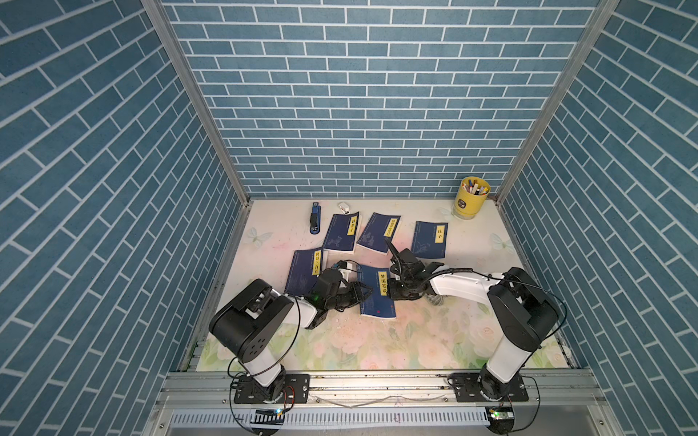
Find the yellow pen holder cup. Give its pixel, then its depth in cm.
(470, 197), 106.8 cm
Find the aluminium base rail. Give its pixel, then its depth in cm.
(535, 402), 73.5 cm
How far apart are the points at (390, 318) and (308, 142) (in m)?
0.718
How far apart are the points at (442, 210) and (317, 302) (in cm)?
71.7
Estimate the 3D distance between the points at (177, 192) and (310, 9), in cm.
64.7
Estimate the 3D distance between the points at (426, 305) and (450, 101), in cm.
70.5
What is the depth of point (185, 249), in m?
0.855
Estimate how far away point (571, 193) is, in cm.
85.1
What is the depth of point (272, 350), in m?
0.820
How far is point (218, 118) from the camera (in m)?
0.972
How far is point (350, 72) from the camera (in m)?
0.847
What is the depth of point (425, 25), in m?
0.751
